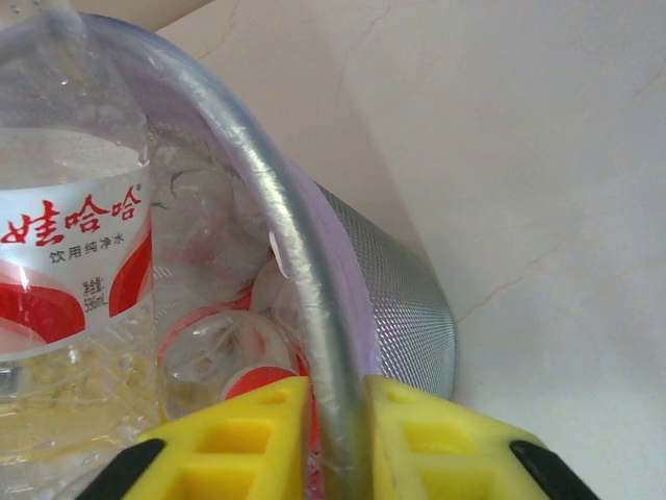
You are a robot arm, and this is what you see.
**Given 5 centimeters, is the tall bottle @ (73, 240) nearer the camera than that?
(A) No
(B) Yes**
A

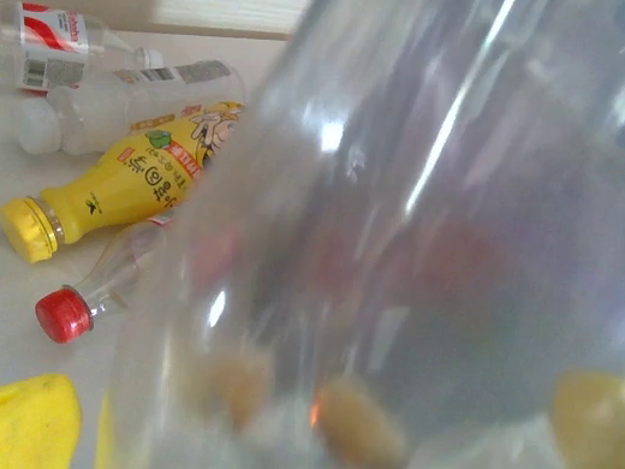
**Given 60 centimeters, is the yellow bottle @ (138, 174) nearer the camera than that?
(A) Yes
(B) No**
A

